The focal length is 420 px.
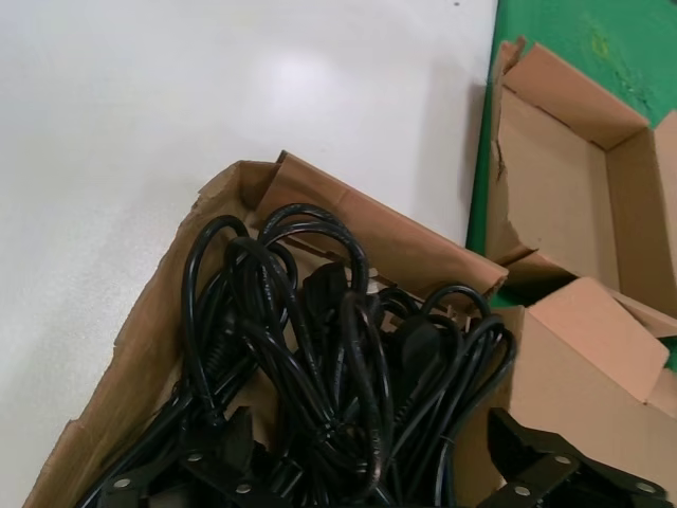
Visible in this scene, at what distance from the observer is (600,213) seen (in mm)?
447

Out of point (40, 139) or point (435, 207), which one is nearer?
point (40, 139)

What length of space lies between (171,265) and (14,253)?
9.6 centimetres

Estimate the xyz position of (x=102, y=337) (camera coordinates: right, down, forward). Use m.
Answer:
(-0.133, 0.045, 0.228)

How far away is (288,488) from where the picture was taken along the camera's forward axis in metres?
0.20

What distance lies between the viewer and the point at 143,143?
0.914 ft

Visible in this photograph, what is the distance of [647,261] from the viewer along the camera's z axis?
15.87 inches

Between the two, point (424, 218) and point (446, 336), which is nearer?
point (446, 336)

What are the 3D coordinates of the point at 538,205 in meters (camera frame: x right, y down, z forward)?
(0.195, -0.050, 0.407)

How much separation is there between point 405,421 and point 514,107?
364 mm

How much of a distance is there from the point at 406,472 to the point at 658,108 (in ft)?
2.16

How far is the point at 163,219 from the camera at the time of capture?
26.5 cm

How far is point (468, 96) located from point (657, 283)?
25.8 centimetres

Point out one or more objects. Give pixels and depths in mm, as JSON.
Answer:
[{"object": "empty box", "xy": [571, 159], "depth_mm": 459}]

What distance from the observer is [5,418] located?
20.0 centimetres

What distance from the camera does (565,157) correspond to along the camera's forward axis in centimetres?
45.5

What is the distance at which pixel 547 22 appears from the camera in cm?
55.1
